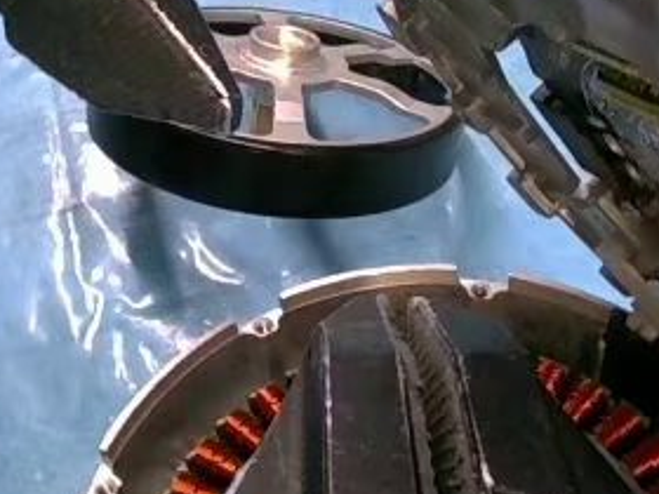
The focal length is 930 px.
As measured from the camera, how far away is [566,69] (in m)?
0.092

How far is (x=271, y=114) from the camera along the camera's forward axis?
0.184 metres

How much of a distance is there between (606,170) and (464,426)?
45 millimetres

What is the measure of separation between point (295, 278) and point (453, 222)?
3.8 cm

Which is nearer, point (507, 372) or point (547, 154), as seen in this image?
point (507, 372)

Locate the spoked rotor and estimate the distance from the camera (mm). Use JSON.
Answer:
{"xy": [276, 111], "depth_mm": 184}

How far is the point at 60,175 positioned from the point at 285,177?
74mm

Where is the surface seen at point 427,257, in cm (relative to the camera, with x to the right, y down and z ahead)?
(2.1, 0.2, 19.9)

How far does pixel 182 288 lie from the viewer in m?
0.195

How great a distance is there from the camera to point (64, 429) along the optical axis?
0.559ft

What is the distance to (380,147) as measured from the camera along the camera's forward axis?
0.180 metres

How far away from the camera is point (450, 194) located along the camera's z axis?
0.697ft

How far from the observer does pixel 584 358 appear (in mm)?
135

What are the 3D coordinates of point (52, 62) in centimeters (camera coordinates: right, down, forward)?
(-4.4, -2.9, 14.4)

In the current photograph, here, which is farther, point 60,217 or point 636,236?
point 60,217

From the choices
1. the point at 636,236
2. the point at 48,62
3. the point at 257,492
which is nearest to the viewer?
the point at 257,492

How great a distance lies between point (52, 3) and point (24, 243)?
0.081 m

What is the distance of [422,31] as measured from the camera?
0.106m
